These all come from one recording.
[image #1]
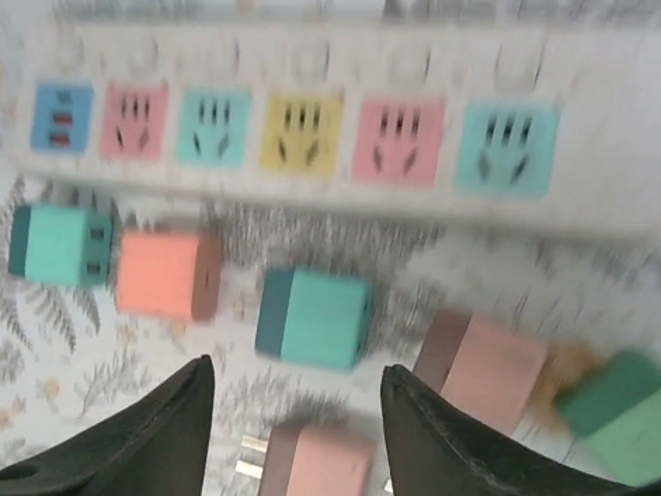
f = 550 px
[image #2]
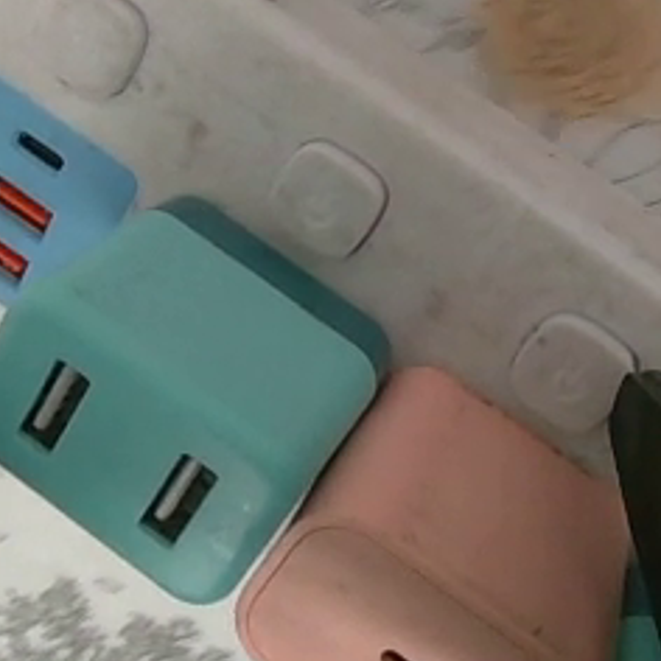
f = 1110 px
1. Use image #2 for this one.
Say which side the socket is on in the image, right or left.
left
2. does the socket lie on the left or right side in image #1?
right
